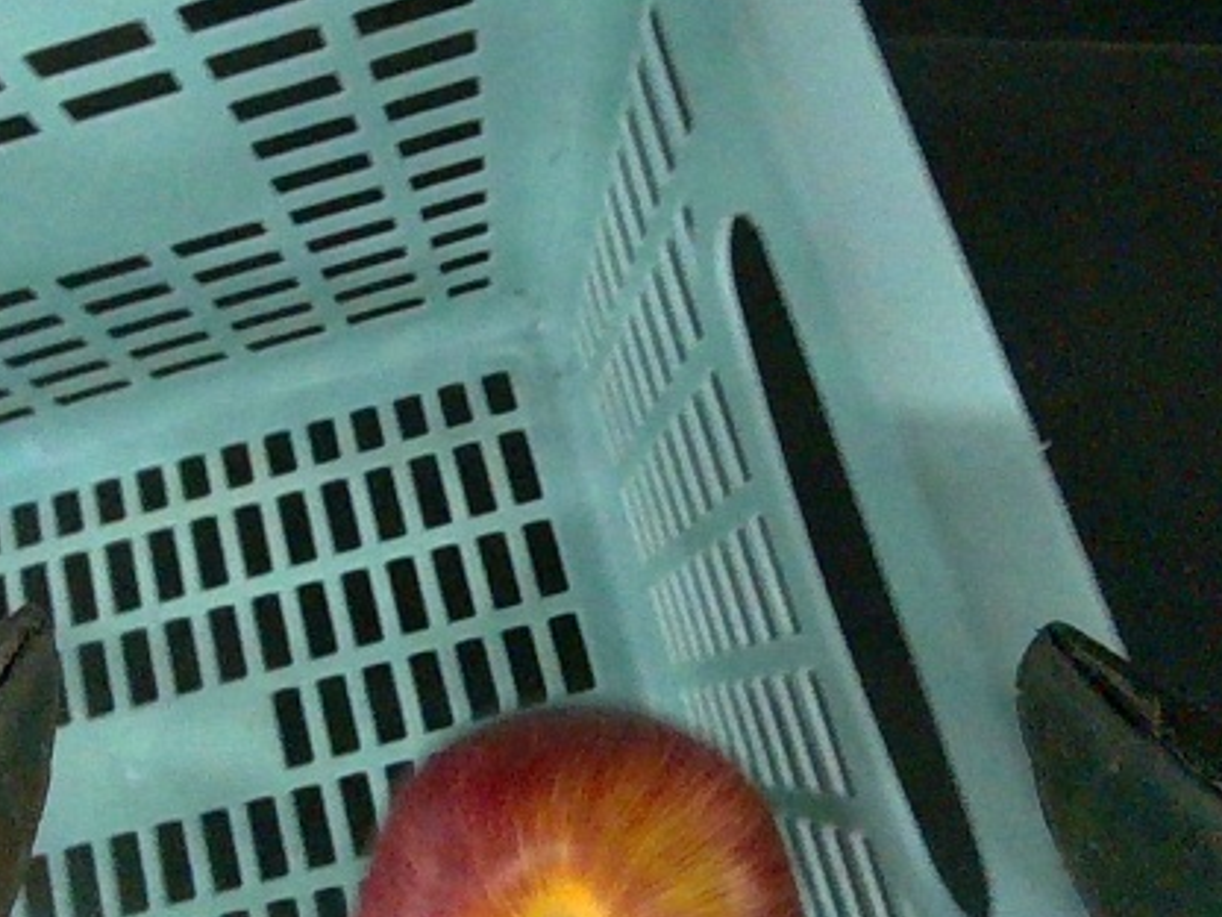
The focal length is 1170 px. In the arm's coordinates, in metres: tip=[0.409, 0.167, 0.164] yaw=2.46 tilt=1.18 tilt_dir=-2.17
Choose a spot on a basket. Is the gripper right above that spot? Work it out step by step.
Basket: at (339, 236)
Spot straight below the gripper: (586, 860)
Offset right in the picture ≈ -0.057 m
Offset up in the picture ≈ 0.175 m
Picture right, in the arm's axes = (cos(yaw), sin(yaw)) = (cos(2.46), sin(2.46)) = (-0.777, 0.630)
Picture up, in the arm's axes = (-sin(yaw), cos(yaw)) = (-0.630, -0.777)
Move = offset right × picture right + offset up × picture up = -0.057 × (-0.777, 0.630) + 0.175 × (-0.630, -0.777) = (-0.066, -0.172) m
New position = tip + move = (0.409, 0.167) + (-0.066, -0.172) = (0.343, -0.005) m
Distance to move = √((-0.066)² + (-0.172)²) = 0.184 m
Lined up (within 0.02 m)? 0.184 ≥ 0.02, so no
